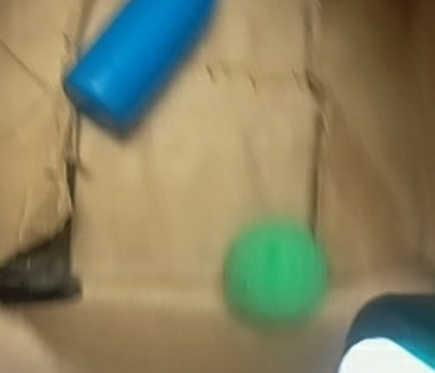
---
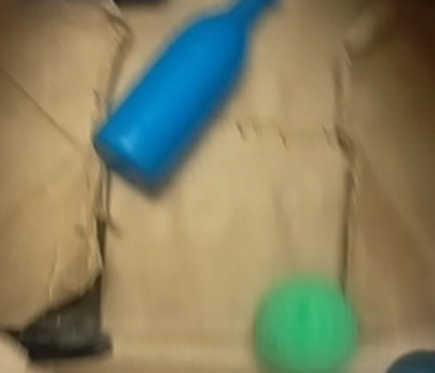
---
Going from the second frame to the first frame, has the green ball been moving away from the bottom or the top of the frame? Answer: the bottom
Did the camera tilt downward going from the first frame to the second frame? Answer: no
